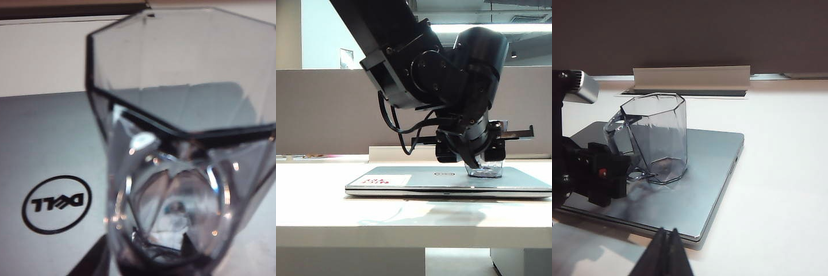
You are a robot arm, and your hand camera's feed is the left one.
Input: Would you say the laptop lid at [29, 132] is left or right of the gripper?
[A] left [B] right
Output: A
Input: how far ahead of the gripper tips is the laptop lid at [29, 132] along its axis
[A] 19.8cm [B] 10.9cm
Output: B
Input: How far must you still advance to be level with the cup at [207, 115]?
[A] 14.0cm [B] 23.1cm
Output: A
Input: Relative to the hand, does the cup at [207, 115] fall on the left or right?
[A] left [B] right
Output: B
